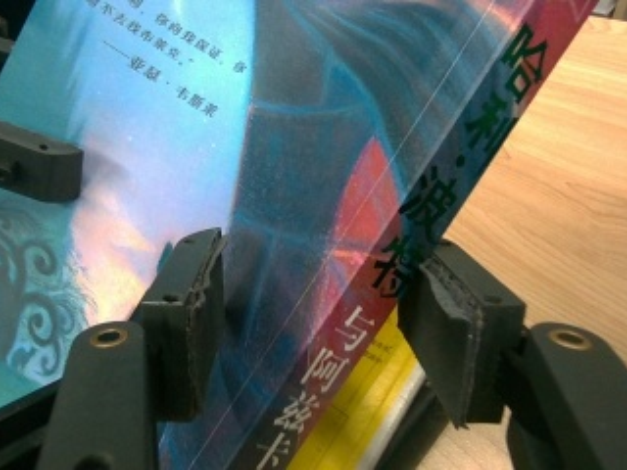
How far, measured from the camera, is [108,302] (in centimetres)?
13.6

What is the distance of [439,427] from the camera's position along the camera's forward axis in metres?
0.193

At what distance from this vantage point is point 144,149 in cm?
13.8

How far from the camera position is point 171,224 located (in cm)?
13.1

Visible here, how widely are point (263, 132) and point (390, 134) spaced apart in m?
0.048

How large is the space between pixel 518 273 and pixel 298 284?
178mm

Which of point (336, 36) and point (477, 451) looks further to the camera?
point (477, 451)

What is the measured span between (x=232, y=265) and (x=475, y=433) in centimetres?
15.6

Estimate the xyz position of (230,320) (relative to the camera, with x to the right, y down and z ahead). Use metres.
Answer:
(-0.019, 0.019, 0.094)

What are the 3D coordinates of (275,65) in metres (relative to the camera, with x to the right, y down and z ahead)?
(-0.011, -0.050, 0.125)

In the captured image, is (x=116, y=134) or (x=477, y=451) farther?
(x=477, y=451)

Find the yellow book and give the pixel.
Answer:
(363,402)

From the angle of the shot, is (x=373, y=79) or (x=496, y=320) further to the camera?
(x=373, y=79)

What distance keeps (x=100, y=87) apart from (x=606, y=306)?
0.818ft

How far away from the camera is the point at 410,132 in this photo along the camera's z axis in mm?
84

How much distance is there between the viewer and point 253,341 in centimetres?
9.4

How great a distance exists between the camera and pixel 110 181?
0.461 feet

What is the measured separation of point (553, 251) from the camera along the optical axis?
0.806ft
